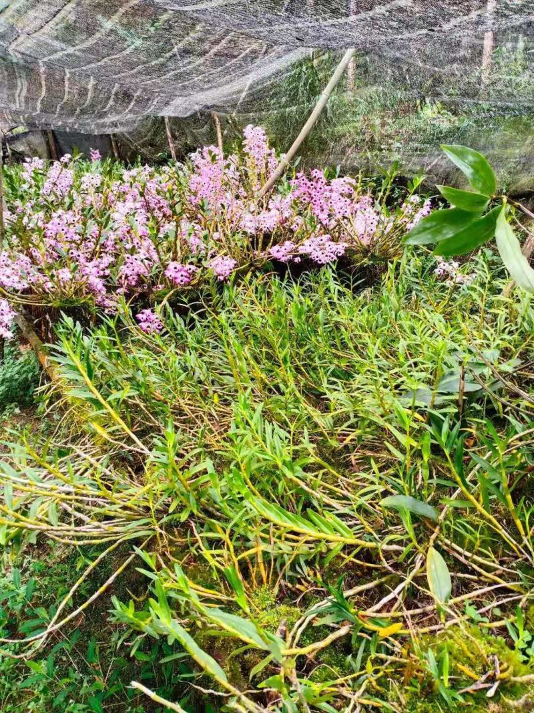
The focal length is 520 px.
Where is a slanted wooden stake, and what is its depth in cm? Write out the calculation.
Position in the image: (310, 121)
Edges: (261, 197), (354, 49)
Size in the image = √((354 − 261)² + (197 − 49)²) = 175 px
True size ≈ 105.1 cm
Distance = focal length × true size / size in the image = 520 × 105.1 / 175 = 312.3 cm
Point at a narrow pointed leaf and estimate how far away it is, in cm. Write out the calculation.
Position in the image: (470, 236)
Edges: (435, 254), (502, 209)
Size in the image = √((502 − 435)² + (254 − 209)²) = 81 px
True size ≈ 12.2 cm
Distance = focal length × true size / size in the image = 520 × 12.2 / 81 = 78.3 cm
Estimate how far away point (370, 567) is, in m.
1.11
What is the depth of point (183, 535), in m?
1.24
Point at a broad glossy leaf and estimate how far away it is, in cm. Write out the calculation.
Position in the image: (439, 226)
Edges: (406, 240), (474, 213)
Size in the image = √((474 − 406)² + (240 − 213)²) = 73 px
True size ≈ 11.1 cm
Distance = focal length × true size / size in the image = 520 × 11.1 / 73 = 79.1 cm
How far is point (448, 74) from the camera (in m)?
2.77
